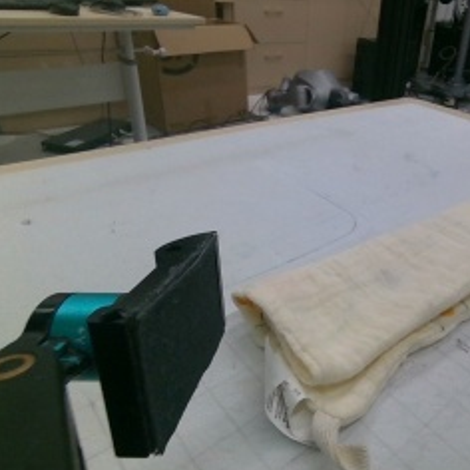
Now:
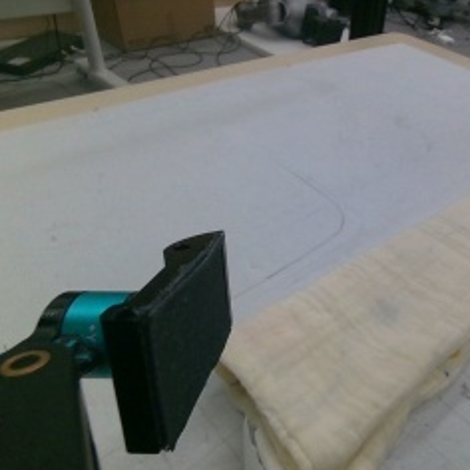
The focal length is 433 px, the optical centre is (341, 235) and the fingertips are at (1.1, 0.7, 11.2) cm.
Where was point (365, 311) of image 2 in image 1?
[370, 278]
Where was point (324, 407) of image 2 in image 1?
[333, 341]
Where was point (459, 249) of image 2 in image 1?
[454, 237]
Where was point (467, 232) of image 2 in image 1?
[462, 226]
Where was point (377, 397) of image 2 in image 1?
[378, 333]
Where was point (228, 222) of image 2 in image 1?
[254, 223]
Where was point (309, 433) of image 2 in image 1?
[319, 351]
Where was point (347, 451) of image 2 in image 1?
[352, 368]
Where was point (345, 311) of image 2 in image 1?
[353, 277]
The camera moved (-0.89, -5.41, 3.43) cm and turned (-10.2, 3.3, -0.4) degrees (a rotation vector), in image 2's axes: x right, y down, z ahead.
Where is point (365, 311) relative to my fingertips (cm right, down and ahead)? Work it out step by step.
Same point in image 1: (370, 278)
Lens distortion: small
With the camera's turn undone = (370, 278) rotated by (10.2, -3.3, 0.4) degrees = (345, 201)
Parallax in y = 201 - 311 = -110 px
Pixels from centre = 201 - 235 = -34 px
Depth = (focal length * move down - pixels from centre * move ahead) / parallax = (433 * (-5.41) - (-34) * 3.43) / (-110) = (-2342.53 - (-116.62)) / (-110) = -2225.91 / (-110) = 20.2 cm
Right of the camera = (x - centre x) * depth / focal length = (365 - 341) * 20.2 / 433 = 1.1 cm
Down from the camera = (y - centre y) * depth / focal length = (311 - 235) * 20.2 / 433 = 3.5 cm
Offset = (right, down, depth) - fingertips = (1.1, 3.5, 20.2) - (1.1, 0.7, 11.2) = (0.0, 2.8, 9.0) cm
Would the fingertips close on that exact spot? no
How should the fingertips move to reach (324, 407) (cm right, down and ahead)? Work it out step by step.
Same point in image 1: (333, 341)
Lens distortion: small
With the camera's turn undone = (333, 341) rotated by (10.2, -3.3, 0.4) degrees = (308, 262)
Parallax in y = 262 - 407 = -145 px
Pixels from centre = 262 - 235 = 27 px
Depth = (focal length * move down - pixels from centre * move ahead) / parallax = (433 * (-5.41) - 27 * 3.43) / (-145) = (-2342.53 - 92.61) / (-145) = -2435.14 / (-145) = 16.8 cm
Right of the camera = (x - centre x) * depth / focal length = (324 - 341) * 16.8 / 433 = -0.7 cm
Down from the camera = (y - centre y) * depth / focal length = (407 - 235) * 16.8 / 433 = 6.7 cm
Offset = (right, down, depth) - fingertips = (-0.7, 6.7, 16.8) - (1.1, 0.7, 11.2) = (-1.8, 6.0, 5.6) cm
Would the fingertips close on that exact spot? no
